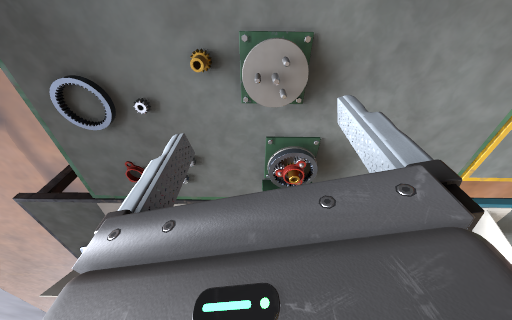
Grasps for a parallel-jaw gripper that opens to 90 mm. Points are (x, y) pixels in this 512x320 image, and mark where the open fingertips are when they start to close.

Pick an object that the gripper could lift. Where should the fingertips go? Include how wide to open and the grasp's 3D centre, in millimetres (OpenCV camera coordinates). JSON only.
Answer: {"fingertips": [[55, 73], [72, 90]], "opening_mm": 38, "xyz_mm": [-414, -168, 441]}

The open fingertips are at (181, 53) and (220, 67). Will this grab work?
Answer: Yes

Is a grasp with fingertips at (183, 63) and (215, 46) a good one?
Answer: Yes

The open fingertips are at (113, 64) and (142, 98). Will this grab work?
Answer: No

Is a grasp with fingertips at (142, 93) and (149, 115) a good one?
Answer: Yes

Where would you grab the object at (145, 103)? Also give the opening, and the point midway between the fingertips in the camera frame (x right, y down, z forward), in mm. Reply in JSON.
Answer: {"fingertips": [[133, 95], [153, 113]], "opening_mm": 54, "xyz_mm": [-258, -127, 471]}

